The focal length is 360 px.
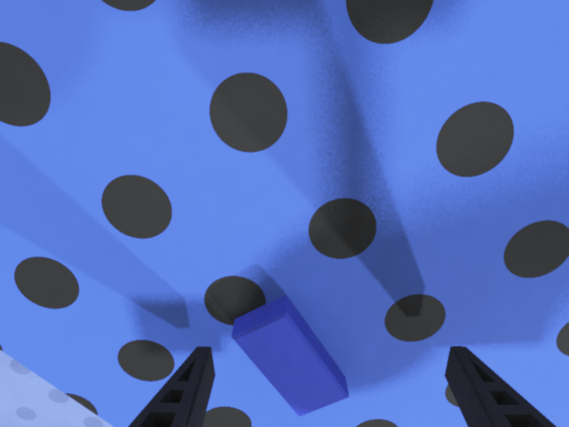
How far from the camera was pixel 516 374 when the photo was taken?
15.6 centimetres

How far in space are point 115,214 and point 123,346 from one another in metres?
0.061

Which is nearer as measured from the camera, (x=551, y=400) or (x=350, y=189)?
(x=350, y=189)

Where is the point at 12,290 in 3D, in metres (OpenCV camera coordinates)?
(-0.105, 0.030, 0.139)

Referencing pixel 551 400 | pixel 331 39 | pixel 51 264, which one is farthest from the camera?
pixel 551 400

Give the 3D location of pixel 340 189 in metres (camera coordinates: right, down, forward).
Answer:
(0.019, -0.008, 0.121)

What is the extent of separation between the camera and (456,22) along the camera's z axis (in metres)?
0.100

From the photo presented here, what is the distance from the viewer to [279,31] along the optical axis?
0.332 ft

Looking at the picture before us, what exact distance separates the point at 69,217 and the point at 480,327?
0.531ft

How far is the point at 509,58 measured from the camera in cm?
10.4

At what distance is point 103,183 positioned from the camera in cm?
12.0

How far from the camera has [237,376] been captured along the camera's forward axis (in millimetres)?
157

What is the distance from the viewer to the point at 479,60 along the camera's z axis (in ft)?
0.342

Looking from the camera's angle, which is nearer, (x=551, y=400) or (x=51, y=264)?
(x=51, y=264)

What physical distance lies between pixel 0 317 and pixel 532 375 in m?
0.224

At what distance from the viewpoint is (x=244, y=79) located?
10.7cm

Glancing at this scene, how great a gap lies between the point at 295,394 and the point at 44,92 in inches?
5.45

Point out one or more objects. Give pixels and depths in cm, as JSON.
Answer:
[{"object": "block", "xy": [290, 356], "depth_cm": 13.6}]
